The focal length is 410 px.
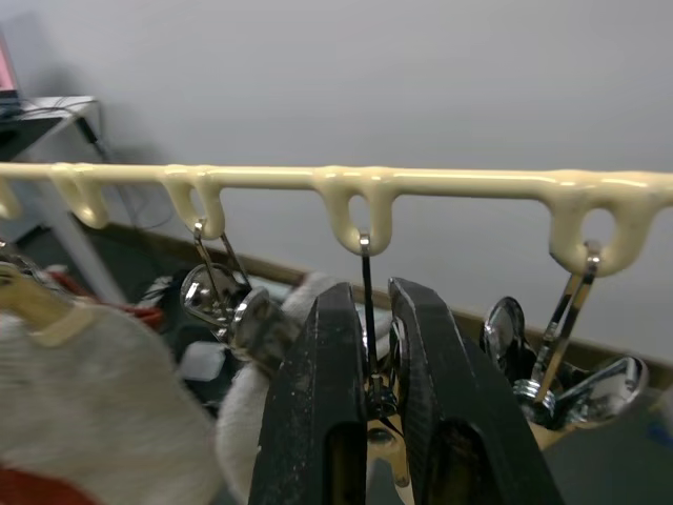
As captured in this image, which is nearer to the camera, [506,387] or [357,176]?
[506,387]

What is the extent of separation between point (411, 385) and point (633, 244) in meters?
0.07

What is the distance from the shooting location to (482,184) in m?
0.10

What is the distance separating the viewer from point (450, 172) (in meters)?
0.10

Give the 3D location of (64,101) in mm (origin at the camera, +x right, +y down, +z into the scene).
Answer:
(-614, -334, 915)

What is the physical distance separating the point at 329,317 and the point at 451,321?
23 mm

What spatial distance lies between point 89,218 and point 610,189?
0.536 ft

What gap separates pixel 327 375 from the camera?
2.58 inches

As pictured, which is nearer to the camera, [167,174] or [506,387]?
[506,387]

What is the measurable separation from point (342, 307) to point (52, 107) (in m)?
1.07

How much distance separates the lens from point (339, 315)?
0.08 meters

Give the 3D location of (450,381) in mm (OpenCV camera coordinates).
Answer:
(18, 21, 64)

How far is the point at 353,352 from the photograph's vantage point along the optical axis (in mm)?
70

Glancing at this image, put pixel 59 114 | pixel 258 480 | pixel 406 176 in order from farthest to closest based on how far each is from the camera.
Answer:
pixel 59 114, pixel 406 176, pixel 258 480

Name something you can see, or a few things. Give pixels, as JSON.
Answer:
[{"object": "metal clip", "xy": [365, 316]}]

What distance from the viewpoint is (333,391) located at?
0.06 m

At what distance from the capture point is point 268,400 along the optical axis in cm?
6.8

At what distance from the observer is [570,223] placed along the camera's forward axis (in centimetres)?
9.5
